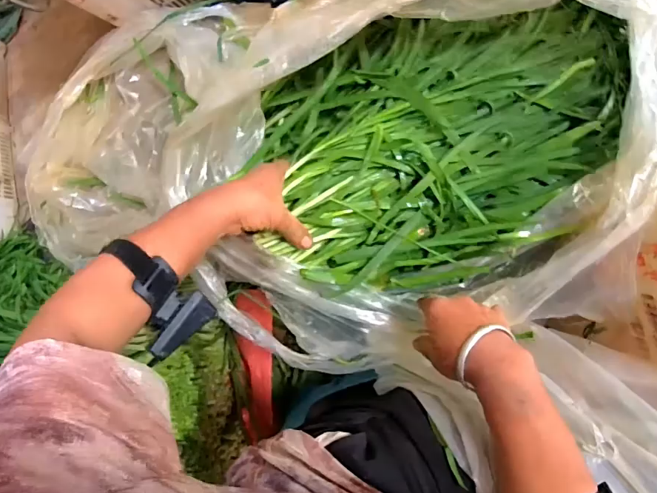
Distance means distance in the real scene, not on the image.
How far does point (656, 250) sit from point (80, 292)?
53.4cm

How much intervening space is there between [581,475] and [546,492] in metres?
0.03

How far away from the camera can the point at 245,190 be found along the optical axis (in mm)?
424

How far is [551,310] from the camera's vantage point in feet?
1.42

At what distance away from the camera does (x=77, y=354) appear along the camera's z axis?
23.7 centimetres

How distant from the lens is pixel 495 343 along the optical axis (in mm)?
337

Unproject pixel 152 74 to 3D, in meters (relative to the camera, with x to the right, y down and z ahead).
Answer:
(-0.340, -0.344, 0.792)

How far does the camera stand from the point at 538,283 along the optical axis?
43.0 cm

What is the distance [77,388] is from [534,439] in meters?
0.29

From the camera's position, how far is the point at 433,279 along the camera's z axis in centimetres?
51.3

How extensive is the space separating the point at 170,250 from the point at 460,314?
0.813ft

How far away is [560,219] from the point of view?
0.47 m

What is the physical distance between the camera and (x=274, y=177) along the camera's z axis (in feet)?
1.49

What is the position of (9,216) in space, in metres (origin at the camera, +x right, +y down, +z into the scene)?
(-0.691, -0.099, 0.808)

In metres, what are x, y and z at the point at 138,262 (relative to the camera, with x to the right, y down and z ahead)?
(-0.151, 0.008, 0.338)

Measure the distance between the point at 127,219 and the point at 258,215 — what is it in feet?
1.58

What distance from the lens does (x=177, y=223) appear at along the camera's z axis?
0.37 meters

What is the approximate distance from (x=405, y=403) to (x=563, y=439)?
0.501ft
